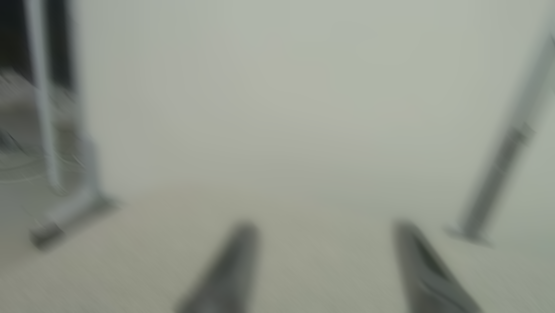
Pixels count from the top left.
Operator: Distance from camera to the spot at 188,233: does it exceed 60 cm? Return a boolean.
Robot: false
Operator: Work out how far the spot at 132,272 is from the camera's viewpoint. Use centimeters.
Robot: 30.7
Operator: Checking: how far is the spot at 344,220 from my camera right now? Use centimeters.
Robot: 45.4
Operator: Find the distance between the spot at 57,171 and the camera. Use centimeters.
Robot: 122.7
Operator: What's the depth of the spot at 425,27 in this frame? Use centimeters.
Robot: 66.9
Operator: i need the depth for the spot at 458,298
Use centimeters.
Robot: 6.4
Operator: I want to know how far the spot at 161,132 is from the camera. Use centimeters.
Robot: 88.5
